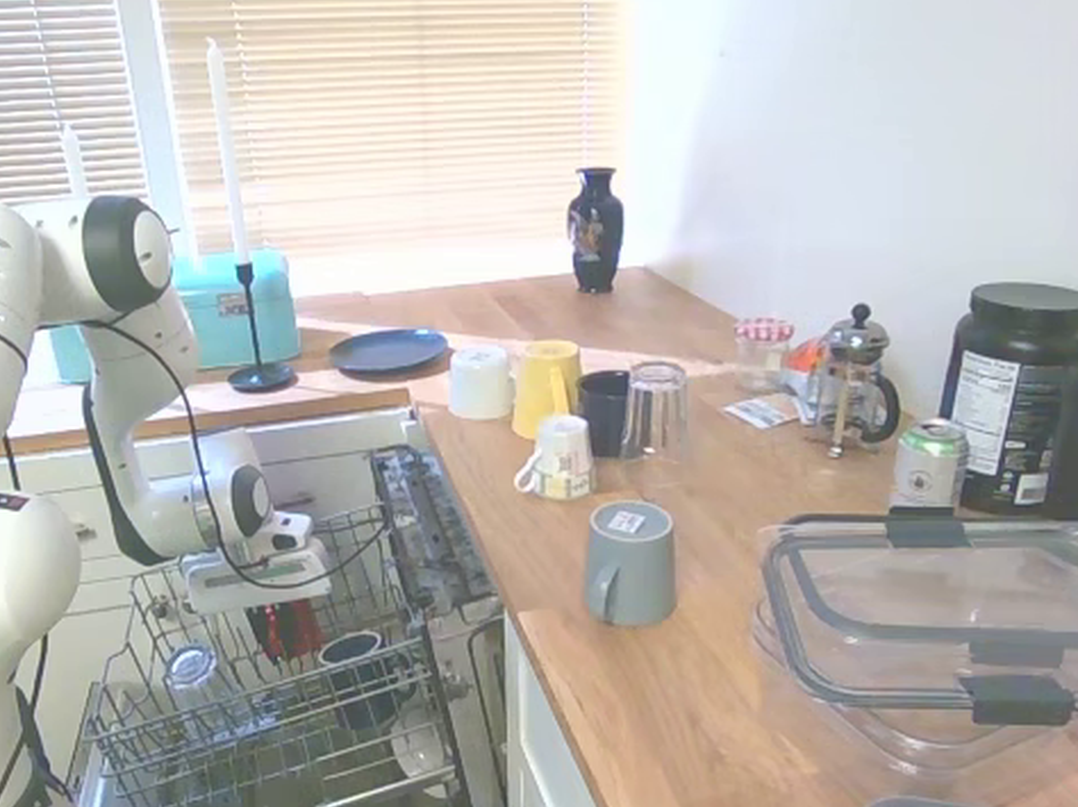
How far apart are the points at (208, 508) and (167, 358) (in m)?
0.220
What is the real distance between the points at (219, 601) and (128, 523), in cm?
23.1
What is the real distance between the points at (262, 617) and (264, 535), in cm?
14.2
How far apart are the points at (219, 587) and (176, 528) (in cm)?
19.3
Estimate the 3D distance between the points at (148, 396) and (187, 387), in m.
0.041
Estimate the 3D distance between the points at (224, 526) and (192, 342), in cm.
25.1
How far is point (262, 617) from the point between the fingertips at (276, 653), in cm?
6.4
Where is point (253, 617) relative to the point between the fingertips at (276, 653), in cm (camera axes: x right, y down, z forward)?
-2.6, -5.8, -2.8
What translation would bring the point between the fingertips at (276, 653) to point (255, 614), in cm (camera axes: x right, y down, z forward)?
-2.3, -6.1, -3.0
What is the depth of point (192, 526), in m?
1.051
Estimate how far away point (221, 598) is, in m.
1.217
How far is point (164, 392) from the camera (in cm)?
93.4
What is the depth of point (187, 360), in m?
0.922
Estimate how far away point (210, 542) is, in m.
1.072
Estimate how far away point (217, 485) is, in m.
1.059
